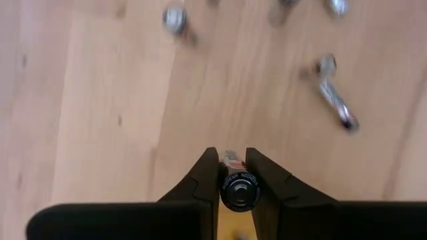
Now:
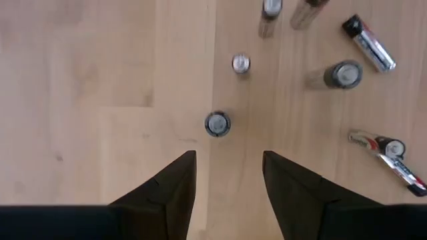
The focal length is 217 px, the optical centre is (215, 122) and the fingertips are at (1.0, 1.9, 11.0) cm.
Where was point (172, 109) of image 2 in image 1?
[142, 25]
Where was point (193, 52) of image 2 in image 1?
out of view
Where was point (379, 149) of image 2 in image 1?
[317, 73]
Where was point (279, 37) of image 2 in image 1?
out of view
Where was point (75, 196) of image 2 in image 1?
[35, 101]
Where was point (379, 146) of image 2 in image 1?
[317, 70]
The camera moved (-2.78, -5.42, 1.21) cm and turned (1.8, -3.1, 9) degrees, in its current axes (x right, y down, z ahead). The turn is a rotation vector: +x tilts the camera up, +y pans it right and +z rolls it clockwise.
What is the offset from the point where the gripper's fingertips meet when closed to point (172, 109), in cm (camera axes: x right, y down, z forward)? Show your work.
In image 1: (142, 25)
Lens distortion: small
Without the rotation = (142, 25) rotated by (-1.8, 3.1, -9) degrees = (142, 46)
Disparity in y = 46 − 109 = -63 px
Pixels from centre = 46 − 122 = -76 px
Depth = (focal length × move down − pixels from centre × move ahead) ÷ disparity = (217 × (-5.42) − (-76) × 1.21) ÷ (-63) = (-1176.14 − (-91.96)) ÷ (-63) = -1084.18 ÷ (-63) = 17.2 cm
Right of the camera = (x − centre x) × depth ÷ focal length = (172 − 215) × 17.2 ÷ 217 = -3.4 cm
Down from the camera = (y − centre y) × depth ÷ focal length = (109 − 122) × 17.2 ÷ 217 = -1.0 cm
Offset = (right, down, depth) − fingertips = (-3.4, -1.0, 17.2) − (1.0, 1.9, 11.0) = (-4.4, -2.9, 6.2) cm
Between the fingers? no
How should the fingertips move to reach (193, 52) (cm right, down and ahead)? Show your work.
In image 1: out of view, so can't triangulate
Depth by eye ≈ 16.4 cm
Right of the camera = (x − centre x) × depth ÷ focal length = (193 − 215) × 16.4 ÷ 217 = -1.7 cm
Down from the camera = (y − centre y) × depth ÷ focal length = (52 − 122) × 16.4 ÷ 217 = -5.3 cm
Offset = (right, down, depth) − fingertips = (-1.7, -5.3, 16.4) − (1.0, 1.9, 11.0) = (-2.7, -7.2, 5.4) cm
Between the fingers? no
